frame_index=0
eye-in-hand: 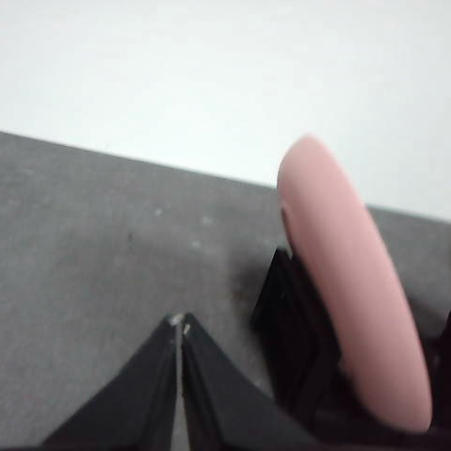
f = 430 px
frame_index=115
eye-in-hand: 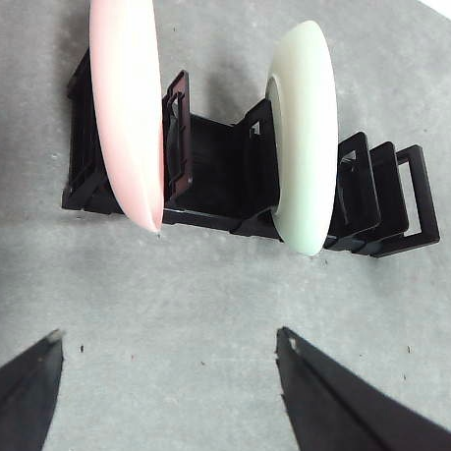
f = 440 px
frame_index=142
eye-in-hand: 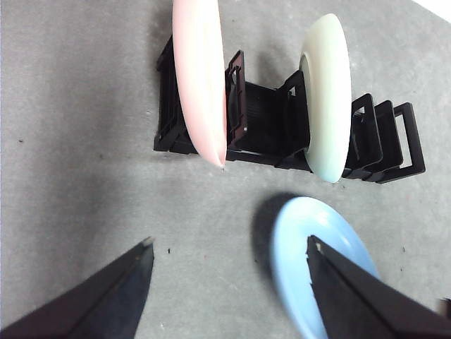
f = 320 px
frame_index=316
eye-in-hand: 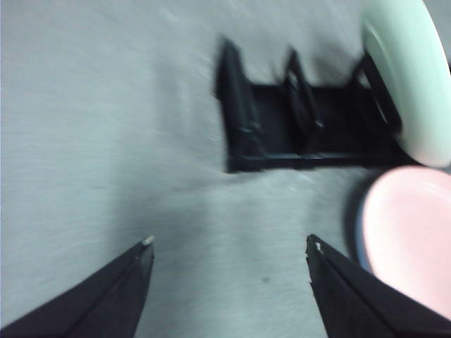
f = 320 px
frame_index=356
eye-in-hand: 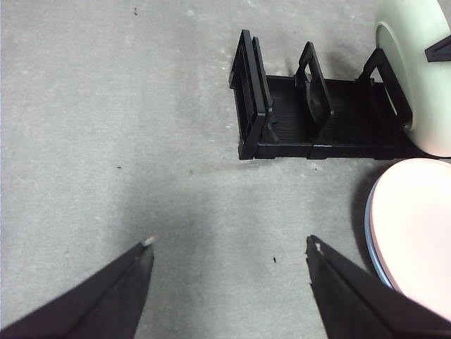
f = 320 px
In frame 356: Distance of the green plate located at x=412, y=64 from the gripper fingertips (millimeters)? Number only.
266
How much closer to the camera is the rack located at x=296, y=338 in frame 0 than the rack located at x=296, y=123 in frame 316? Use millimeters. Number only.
78
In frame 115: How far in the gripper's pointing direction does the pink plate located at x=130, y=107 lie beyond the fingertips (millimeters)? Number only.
156
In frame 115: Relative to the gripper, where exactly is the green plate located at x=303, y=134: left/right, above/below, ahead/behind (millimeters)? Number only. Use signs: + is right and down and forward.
+94, -27, +221
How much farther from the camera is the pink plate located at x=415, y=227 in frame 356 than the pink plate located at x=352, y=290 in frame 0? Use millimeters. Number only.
142
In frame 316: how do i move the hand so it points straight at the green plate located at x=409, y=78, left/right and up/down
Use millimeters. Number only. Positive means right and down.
+150, -48
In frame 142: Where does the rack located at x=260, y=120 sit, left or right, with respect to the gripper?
right
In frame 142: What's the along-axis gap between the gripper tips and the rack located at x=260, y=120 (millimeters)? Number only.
344
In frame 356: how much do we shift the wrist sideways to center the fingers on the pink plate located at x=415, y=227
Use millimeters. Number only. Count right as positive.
+204
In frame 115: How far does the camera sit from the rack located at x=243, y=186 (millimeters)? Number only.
450
